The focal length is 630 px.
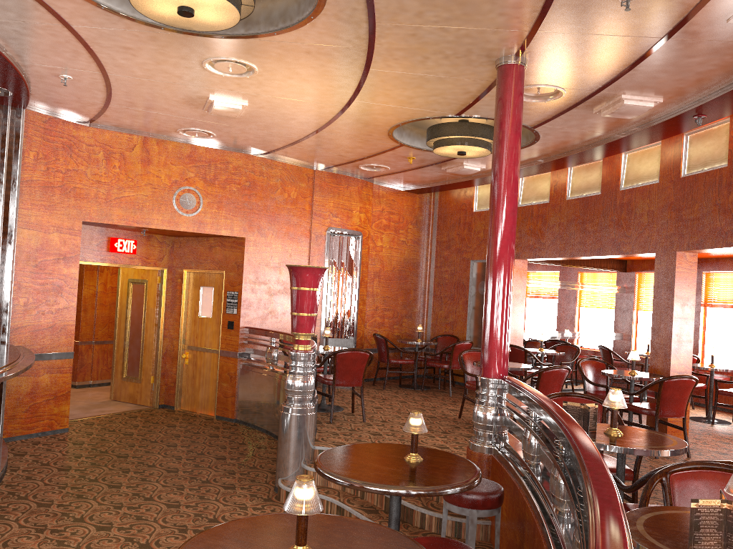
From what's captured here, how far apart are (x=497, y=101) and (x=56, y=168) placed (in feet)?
16.5

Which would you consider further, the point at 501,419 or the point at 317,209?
the point at 317,209

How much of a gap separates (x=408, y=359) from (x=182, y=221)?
383 centimetres

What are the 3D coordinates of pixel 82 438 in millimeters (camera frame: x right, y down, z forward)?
(-3167, 1735, 7082)

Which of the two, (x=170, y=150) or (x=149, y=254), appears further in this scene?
(x=149, y=254)

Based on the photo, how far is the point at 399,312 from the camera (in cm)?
1062

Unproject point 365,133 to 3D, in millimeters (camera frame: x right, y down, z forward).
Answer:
(-12, -1686, 7127)

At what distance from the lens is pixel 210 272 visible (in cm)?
874

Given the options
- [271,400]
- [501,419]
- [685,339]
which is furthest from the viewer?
[271,400]

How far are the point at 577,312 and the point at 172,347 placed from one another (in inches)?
252

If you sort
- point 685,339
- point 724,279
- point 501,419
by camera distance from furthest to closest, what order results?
point 724,279, point 685,339, point 501,419

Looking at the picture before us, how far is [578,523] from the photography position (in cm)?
216

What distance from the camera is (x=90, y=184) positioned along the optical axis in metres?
7.42

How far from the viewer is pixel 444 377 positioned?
30.3 feet

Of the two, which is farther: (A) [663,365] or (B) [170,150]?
(B) [170,150]

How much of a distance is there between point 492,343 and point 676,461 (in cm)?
275

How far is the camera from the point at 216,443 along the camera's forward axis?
7217mm

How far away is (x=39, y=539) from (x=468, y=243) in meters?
7.61

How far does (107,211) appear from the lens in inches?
296

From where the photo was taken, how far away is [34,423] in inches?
275

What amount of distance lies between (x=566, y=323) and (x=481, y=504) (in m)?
7.33

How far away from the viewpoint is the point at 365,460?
3231 millimetres

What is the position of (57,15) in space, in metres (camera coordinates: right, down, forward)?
(-2.13, -1.85, 4.38)
